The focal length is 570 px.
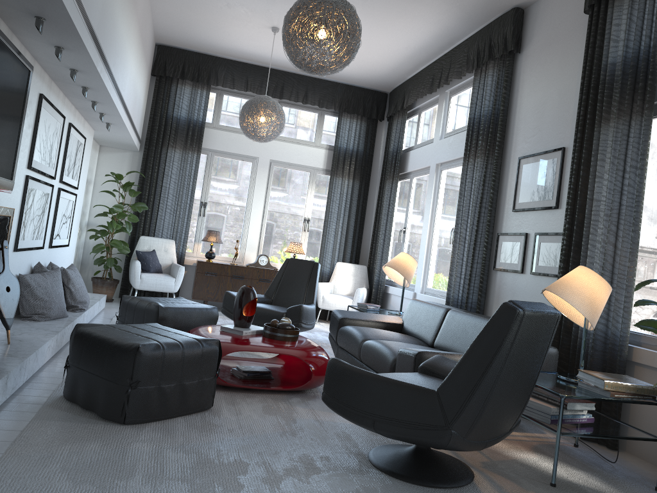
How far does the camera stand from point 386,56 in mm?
6718

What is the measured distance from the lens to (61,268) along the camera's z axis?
5028mm

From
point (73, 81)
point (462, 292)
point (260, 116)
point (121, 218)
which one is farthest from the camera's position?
point (121, 218)

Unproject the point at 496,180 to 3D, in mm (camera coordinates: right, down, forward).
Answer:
(1486, -385, 5016)

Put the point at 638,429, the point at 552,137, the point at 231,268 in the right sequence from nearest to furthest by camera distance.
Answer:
the point at 638,429 → the point at 552,137 → the point at 231,268

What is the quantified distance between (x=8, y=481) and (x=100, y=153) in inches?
233

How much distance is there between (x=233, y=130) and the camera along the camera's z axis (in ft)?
25.2

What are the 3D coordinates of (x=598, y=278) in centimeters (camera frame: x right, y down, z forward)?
(141, 29, 297)

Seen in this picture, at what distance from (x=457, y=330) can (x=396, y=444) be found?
4.54ft

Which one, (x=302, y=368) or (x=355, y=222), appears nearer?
(x=302, y=368)

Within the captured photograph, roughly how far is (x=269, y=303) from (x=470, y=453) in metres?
2.98

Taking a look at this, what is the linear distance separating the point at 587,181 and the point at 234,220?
4.90 m

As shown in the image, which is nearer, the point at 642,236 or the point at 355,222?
the point at 642,236

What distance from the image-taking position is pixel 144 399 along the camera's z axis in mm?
2637

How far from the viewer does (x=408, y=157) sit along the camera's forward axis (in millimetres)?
7320

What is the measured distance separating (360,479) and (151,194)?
5.67 meters

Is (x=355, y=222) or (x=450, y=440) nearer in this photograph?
(x=450, y=440)

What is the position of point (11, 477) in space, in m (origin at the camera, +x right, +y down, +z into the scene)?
(-1.08, 0.86, 1.93)

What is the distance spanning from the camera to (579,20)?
14.1 ft

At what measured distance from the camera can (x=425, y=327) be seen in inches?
174

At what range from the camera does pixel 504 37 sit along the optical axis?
202 inches

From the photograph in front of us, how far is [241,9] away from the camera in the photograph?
5.94m

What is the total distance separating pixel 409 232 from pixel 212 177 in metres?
2.71
